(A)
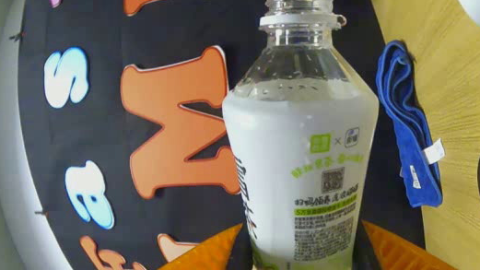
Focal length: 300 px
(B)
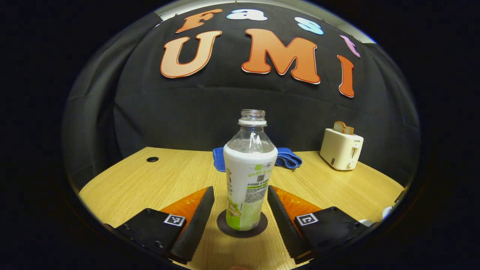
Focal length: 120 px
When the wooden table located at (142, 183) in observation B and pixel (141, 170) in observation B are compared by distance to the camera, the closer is the wooden table located at (142, 183) in observation B.
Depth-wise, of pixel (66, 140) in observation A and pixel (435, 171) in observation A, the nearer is pixel (435, 171) in observation A.
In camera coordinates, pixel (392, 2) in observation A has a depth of 38 cm.
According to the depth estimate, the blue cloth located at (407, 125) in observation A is 39 cm from the camera.
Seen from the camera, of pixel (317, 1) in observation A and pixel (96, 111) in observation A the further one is pixel (96, 111) in observation A.
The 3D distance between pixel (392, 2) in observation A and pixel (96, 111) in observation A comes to 74 cm.
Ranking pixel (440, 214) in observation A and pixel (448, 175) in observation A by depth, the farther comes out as pixel (440, 214) in observation A.
